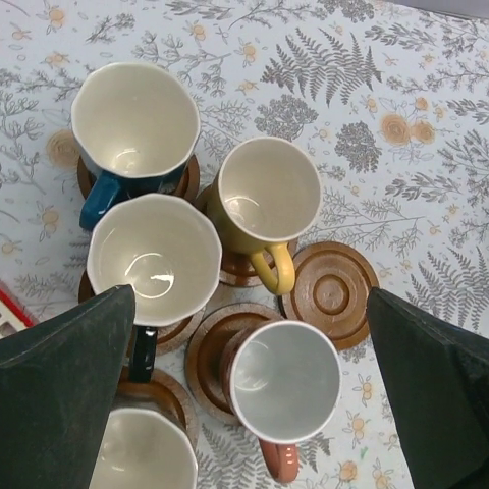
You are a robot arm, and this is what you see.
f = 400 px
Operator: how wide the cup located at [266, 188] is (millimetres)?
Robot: roughly 76mm
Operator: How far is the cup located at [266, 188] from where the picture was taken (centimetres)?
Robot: Approximately 34.0cm.
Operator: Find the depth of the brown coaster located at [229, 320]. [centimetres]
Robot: The depth is 36.7cm.
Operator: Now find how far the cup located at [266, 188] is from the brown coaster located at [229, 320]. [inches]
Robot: Roughly 4.9in.
